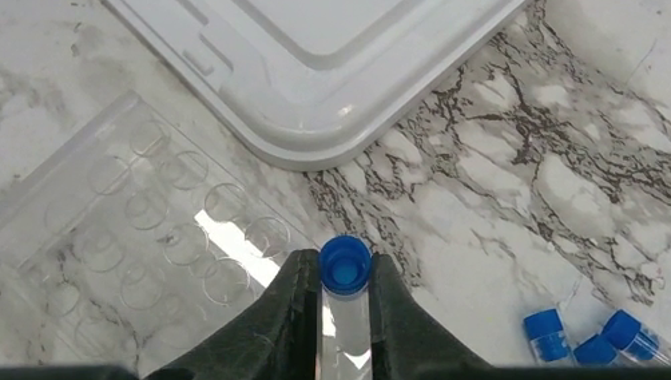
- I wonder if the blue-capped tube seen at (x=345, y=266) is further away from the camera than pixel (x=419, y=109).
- No.
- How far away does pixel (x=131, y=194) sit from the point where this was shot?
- About 23.6 centimetres.
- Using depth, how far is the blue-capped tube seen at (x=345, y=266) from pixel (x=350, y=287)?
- About 0.5 centimetres.
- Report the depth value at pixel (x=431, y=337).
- About 8.9 centimetres.
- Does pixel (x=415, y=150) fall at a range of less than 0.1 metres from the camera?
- No.
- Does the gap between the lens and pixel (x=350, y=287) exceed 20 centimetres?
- No.
